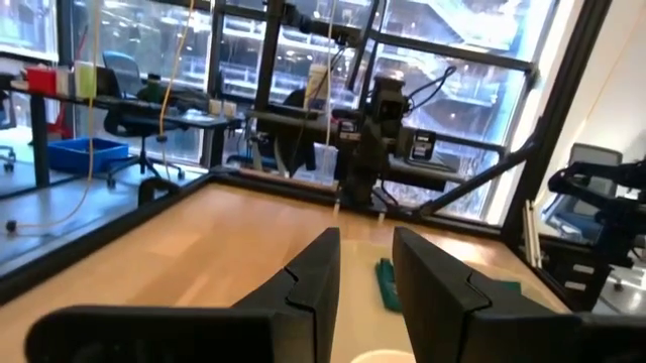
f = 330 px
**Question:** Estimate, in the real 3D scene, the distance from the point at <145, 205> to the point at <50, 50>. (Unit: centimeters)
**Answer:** It comes to 410.2 cm.

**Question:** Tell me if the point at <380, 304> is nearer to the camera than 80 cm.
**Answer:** Yes.

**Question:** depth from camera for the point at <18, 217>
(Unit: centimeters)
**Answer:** It's roughly 199.0 cm from the lens.

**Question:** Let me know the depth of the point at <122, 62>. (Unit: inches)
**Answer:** Its depth is about 103.1 in.

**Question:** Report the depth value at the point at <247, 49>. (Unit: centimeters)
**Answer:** Approximately 320.5 cm.

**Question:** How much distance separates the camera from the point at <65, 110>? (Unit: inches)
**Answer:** Maybe 125.3 in.

